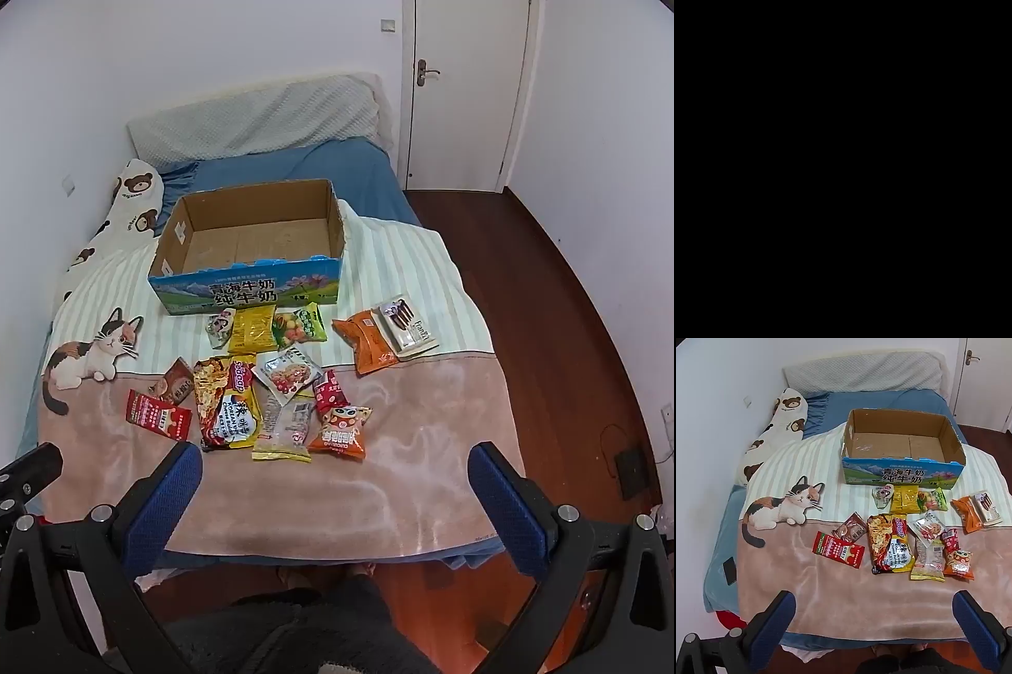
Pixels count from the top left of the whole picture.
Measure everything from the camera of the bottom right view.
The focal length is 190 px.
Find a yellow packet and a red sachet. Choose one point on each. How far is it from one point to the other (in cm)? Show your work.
Yellow packet: at (905, 500), depth: about 55.5 cm
Red sachet: at (838, 549), depth: about 53.6 cm
Gap in the image plane: about 24.3 cm
Depth gap = 55.5 - 53.6 = 1.9 cm
Total distance = sqrt(gap in the image plane^2 + depth gap^2) = sqrt(24.3^2 + 1.9^2) = 24.4 cm
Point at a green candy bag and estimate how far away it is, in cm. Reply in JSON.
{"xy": [932, 500], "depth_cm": 56.2}
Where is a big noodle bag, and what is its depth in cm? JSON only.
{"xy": [890, 543], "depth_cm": 51.3}
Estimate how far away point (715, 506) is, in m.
0.86
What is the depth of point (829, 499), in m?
0.58
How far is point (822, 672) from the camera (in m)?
1.00
